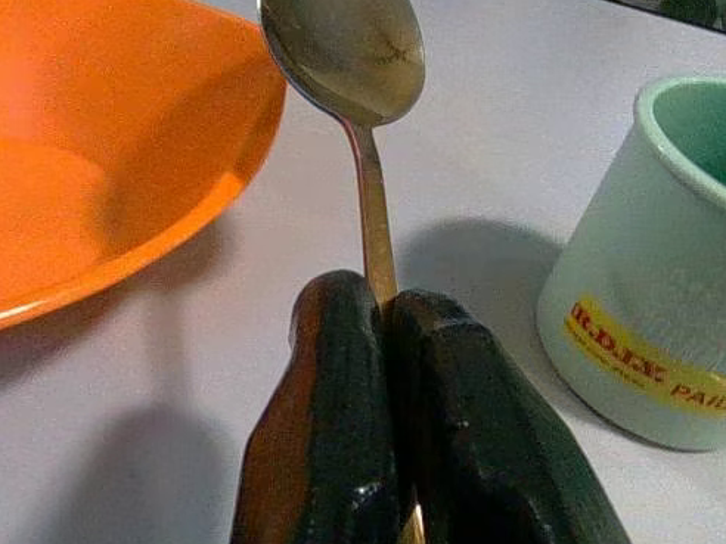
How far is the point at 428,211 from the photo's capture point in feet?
0.770

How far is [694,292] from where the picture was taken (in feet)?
0.472

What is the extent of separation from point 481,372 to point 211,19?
173 mm

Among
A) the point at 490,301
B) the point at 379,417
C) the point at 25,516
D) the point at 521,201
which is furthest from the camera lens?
the point at 521,201

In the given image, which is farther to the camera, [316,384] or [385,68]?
[385,68]

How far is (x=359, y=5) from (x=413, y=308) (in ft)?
0.286

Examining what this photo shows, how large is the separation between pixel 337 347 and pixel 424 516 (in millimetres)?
22

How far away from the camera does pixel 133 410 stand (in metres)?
0.146

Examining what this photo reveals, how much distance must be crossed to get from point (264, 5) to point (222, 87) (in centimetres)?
6.7

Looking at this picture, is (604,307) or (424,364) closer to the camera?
(424,364)

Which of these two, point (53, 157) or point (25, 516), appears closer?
point (25, 516)

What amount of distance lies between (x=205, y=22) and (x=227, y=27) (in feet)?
0.035

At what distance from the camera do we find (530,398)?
6.8 centimetres

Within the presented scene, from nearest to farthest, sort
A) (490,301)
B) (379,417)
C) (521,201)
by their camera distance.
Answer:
(379,417) → (490,301) → (521,201)

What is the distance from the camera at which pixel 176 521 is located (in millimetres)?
130

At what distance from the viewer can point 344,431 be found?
62 millimetres

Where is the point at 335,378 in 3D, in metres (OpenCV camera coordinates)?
(-0.003, 0.012, 0.068)

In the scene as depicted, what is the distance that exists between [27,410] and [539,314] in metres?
0.152

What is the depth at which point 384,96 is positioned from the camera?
14.1 centimetres

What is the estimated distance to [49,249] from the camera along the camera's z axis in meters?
0.181

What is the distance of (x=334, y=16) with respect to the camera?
135 millimetres

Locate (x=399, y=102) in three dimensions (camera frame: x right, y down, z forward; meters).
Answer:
(0.009, -0.041, 0.144)

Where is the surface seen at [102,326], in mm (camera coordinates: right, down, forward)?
(-74, 16, 165)
